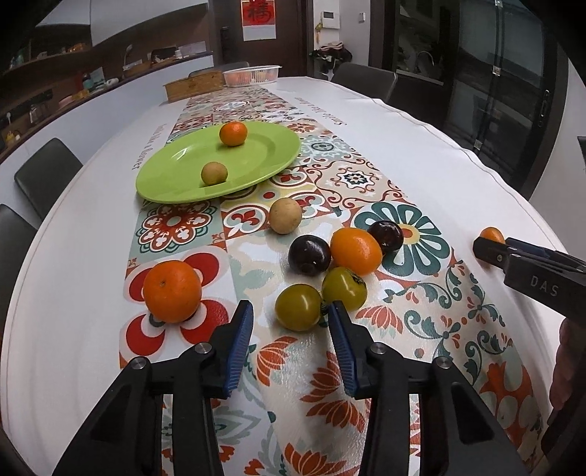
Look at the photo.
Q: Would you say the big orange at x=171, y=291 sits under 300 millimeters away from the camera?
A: yes
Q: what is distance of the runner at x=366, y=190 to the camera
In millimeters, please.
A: It's roughly 225 millimeters from the lens.
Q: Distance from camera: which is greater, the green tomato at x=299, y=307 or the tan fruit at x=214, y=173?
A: The tan fruit is farther.
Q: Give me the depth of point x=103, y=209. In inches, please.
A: Estimated at 9.1 inches.
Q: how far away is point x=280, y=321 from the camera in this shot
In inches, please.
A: It's roughly 4.9 inches from the lens.
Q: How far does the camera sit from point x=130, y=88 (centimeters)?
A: The depth is 111.9 centimeters.
